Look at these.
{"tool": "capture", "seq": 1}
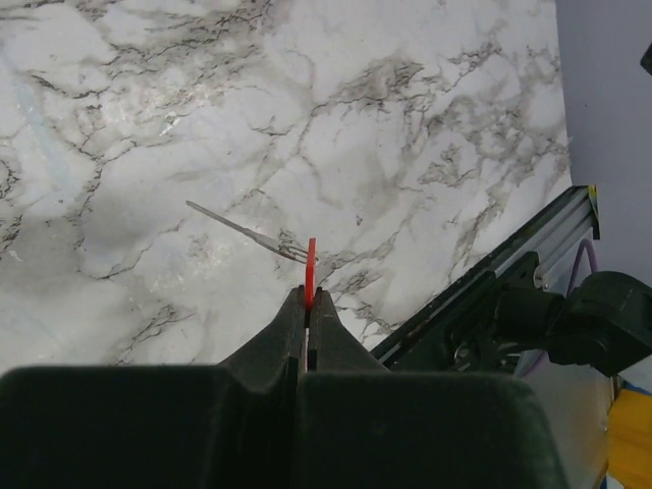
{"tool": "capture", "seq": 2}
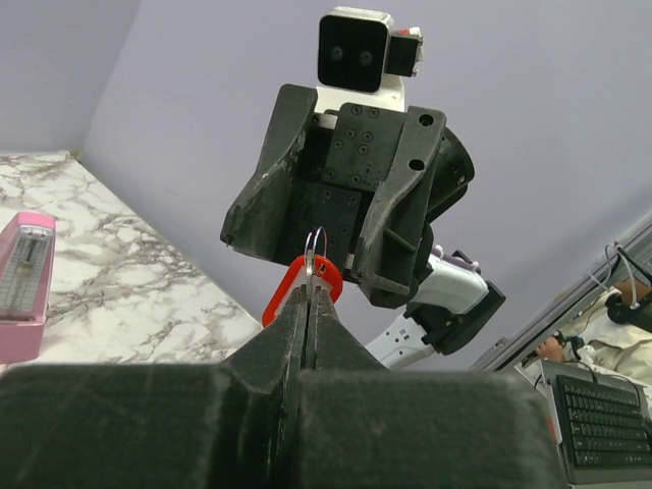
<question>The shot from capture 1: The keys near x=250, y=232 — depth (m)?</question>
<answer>0.257 m</answer>
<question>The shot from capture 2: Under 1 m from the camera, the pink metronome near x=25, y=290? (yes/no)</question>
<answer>yes</answer>
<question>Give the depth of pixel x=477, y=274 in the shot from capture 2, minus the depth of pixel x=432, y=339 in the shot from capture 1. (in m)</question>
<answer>0.122 m</answer>
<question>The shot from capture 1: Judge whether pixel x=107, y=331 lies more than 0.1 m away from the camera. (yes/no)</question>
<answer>yes</answer>
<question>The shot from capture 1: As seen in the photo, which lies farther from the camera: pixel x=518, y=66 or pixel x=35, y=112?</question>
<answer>pixel x=518, y=66</answer>
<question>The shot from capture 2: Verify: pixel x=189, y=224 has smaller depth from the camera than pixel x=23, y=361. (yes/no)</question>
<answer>no</answer>
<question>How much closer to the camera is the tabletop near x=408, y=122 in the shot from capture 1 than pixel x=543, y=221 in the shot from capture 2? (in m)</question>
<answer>0.370 m</answer>
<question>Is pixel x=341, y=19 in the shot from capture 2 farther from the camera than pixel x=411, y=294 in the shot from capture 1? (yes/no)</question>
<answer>no</answer>
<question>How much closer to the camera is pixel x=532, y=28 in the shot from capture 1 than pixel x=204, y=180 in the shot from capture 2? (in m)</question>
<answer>0.429 m</answer>
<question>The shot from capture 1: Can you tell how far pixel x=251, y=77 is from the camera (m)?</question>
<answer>0.249 m</answer>
